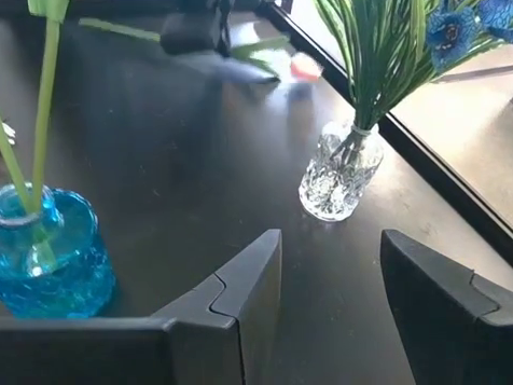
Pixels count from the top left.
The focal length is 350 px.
**For someone facing the lens head-on, which arm, right or left, would have to reach across their body to touch the green stem near (39, 174)? Return JSON.**
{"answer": "left"}

**Reading the camera's view from left to right, is the gripper reached after the green stem near (39, 174)? Return JSON.**
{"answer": "yes"}

